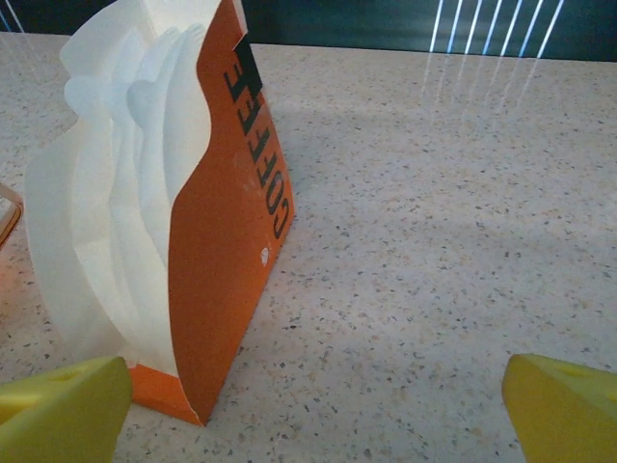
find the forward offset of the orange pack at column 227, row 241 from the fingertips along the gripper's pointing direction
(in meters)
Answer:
0.069 m
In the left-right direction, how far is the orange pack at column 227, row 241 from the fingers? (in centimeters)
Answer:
left 3.6 cm
